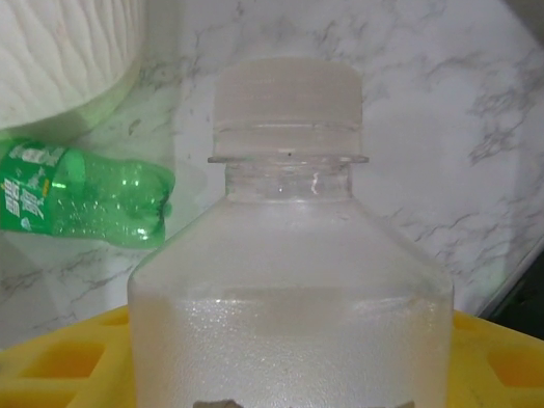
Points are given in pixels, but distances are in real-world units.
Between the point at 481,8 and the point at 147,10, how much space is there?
35.7 centimetres

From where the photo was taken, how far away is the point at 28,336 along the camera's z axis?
284 mm

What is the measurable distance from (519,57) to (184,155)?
382 mm

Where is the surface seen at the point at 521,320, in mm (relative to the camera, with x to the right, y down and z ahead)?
(213, 99, 335)

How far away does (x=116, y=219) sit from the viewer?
0.27 m

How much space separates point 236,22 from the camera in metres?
0.37

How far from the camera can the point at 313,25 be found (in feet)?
1.28

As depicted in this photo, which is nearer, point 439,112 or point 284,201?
point 284,201

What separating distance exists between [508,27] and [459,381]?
19.80 inches

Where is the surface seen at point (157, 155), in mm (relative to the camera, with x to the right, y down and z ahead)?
(-92, -39, 331)

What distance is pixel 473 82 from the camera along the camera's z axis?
413 mm

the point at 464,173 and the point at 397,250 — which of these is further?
the point at 464,173

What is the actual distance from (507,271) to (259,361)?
38.7 centimetres

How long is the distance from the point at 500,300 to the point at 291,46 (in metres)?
0.30

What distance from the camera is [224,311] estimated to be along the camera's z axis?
0.05 meters

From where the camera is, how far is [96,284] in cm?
30.0

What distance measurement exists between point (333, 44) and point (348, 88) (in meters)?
0.35

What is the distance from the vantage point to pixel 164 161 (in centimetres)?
33.1

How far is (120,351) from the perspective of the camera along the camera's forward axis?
0.233 ft

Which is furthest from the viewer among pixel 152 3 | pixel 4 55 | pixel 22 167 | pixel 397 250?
pixel 152 3

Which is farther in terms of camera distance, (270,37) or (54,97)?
(270,37)

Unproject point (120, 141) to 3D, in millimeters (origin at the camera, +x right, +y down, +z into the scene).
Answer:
(-120, -50, 328)

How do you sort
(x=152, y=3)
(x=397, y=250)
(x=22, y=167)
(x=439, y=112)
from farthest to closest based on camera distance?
(x=439, y=112)
(x=152, y=3)
(x=22, y=167)
(x=397, y=250)
